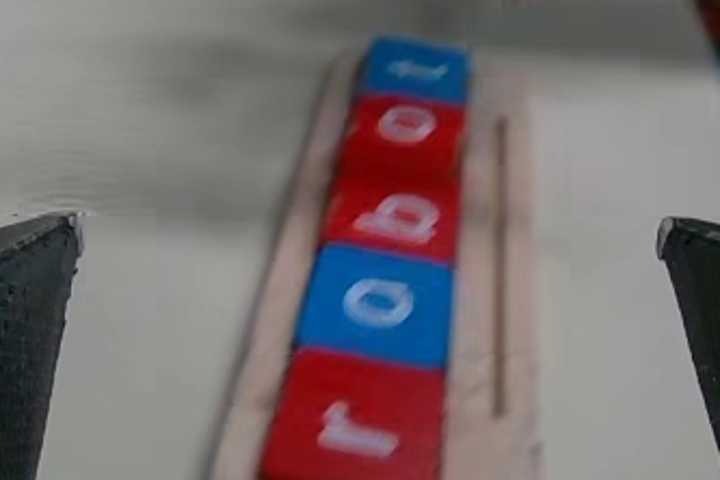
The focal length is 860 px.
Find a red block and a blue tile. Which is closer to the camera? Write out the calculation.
Red block: at (353, 440), depth ≈ 15.8 cm
Blue tile: at (377, 305), depth ≈ 18.4 cm
Compare the depths: 15.8 < 18.4
Answer: red block
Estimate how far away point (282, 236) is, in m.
0.21
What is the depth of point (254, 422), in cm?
16.4
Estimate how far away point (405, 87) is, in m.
0.25
